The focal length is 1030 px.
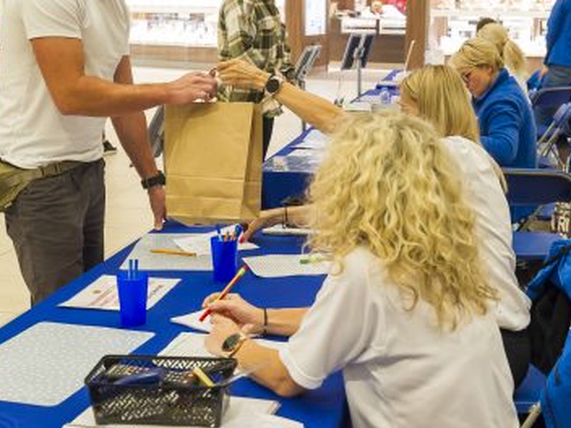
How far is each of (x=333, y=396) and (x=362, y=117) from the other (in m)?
0.50

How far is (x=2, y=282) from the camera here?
4.94m

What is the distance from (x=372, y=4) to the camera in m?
18.2

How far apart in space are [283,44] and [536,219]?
183cm

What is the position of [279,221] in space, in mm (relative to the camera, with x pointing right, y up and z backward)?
(-16, -20, -2925)

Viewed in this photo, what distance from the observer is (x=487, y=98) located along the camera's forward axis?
13.7 feet

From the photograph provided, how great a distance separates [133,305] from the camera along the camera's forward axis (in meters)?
2.12

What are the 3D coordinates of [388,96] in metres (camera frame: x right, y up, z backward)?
(0.64, 0.73, -6.37)

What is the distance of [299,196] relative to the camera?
11.2 ft

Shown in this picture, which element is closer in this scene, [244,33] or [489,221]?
[489,221]

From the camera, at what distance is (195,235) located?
2.87 m

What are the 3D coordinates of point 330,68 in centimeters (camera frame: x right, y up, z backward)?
(76, 246, -1743)

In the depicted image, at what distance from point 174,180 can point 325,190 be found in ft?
3.21

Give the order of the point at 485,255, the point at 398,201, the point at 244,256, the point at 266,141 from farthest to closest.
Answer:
the point at 266,141 > the point at 244,256 > the point at 485,255 > the point at 398,201

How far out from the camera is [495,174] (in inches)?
93.4

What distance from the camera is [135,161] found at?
3064 millimetres

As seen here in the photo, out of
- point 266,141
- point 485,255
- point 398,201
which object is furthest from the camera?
point 266,141

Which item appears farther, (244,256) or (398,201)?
(244,256)

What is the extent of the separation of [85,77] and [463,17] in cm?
1437

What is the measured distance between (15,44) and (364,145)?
1.21 metres

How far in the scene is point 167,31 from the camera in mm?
19614

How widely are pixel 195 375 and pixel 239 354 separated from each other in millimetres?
185

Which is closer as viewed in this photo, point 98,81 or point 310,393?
point 310,393
